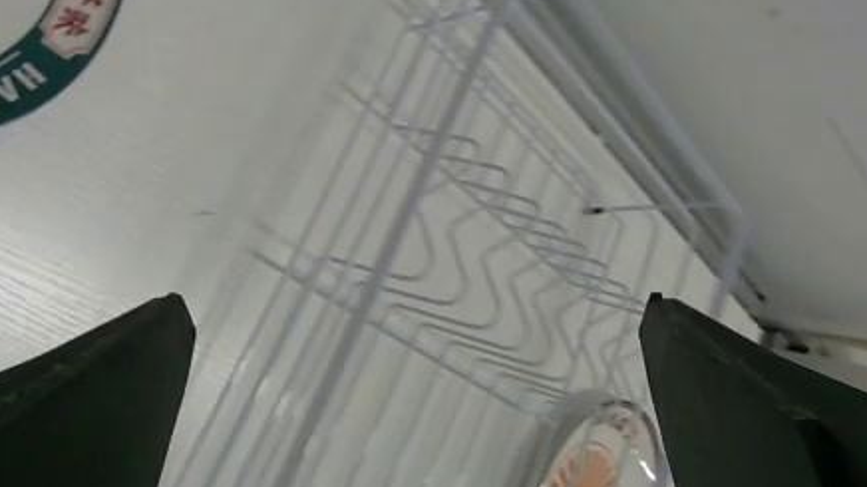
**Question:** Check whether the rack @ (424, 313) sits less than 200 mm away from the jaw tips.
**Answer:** no

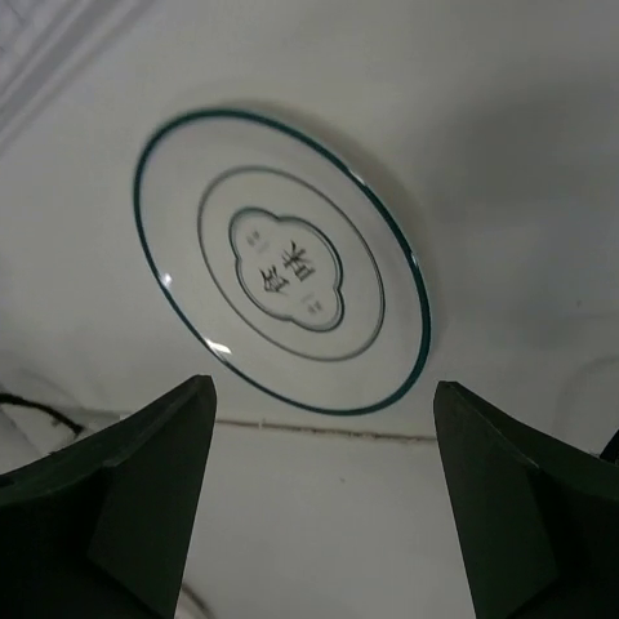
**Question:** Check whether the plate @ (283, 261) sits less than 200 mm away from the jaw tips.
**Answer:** yes

